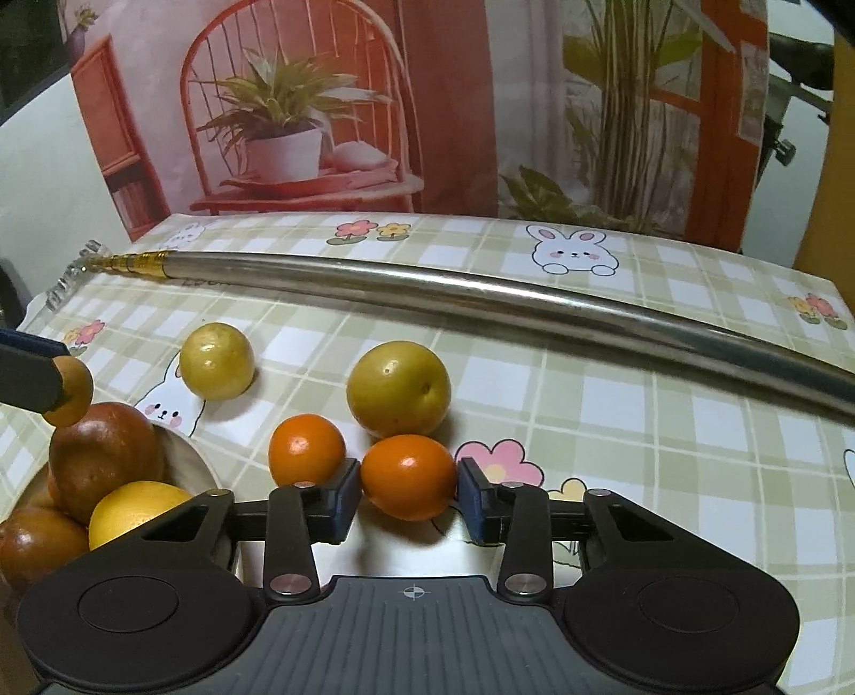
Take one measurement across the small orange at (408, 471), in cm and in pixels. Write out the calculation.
Actual span ≈ 3.2 cm
Opposite edges: (408, 434), (408, 522)
Span in the image = 522 - 434 = 88 px
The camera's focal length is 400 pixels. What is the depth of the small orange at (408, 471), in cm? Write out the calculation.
Depth = focal length · actual span / span in the image = 400 · 3.2 / 88 = 14.5 cm
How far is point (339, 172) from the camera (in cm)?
59.6
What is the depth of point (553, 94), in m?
0.420
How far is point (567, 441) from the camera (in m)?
0.192
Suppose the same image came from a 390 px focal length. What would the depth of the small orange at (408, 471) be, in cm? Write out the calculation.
Depth = focal length · actual span / span in the image = 390 · 3.2 / 88 = 14.2 cm
